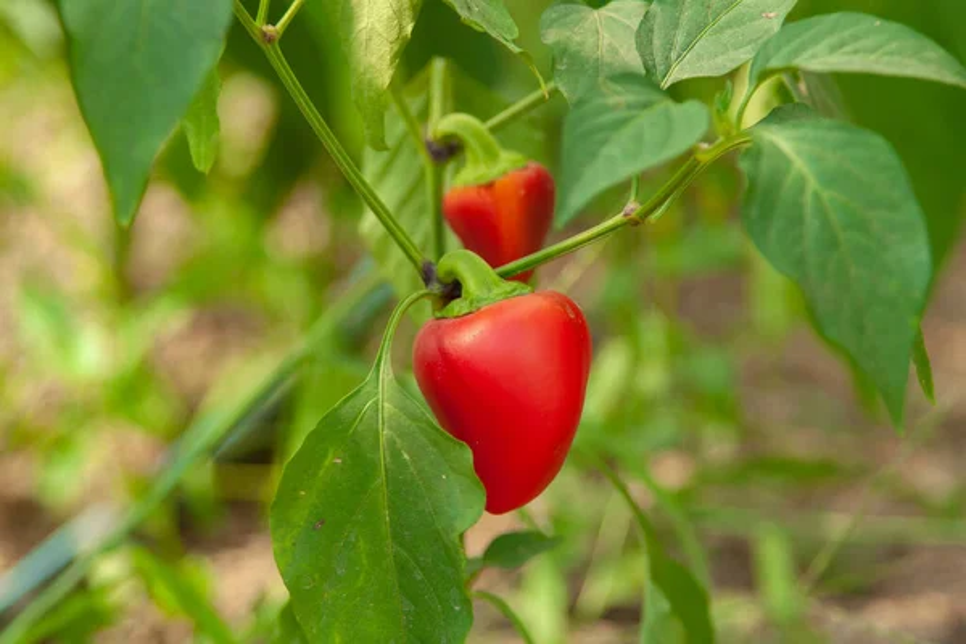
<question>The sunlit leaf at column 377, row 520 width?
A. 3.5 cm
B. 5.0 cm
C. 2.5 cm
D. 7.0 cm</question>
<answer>B.</answer>
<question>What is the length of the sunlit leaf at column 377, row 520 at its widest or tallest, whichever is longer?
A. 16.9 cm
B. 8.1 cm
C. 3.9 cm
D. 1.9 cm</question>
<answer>B.</answer>
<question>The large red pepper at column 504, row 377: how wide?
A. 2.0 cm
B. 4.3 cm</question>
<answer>B.</answer>
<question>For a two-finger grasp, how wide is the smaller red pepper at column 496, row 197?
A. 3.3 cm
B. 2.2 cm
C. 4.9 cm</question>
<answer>A.</answer>
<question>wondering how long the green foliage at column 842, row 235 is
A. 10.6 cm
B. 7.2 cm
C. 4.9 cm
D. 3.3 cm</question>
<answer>B.</answer>
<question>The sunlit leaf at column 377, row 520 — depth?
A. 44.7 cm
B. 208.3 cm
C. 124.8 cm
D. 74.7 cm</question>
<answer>A.</answer>
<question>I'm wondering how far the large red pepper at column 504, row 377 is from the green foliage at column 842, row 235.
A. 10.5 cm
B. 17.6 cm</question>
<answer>A.</answer>
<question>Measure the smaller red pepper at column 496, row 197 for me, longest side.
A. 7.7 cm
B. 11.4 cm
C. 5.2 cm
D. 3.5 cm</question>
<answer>C.</answer>
